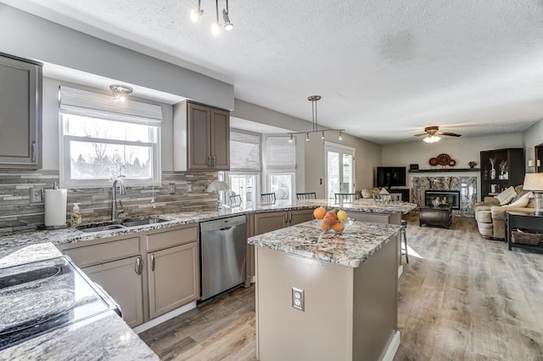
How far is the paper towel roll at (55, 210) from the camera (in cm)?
215.8
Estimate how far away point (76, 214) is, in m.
2.317
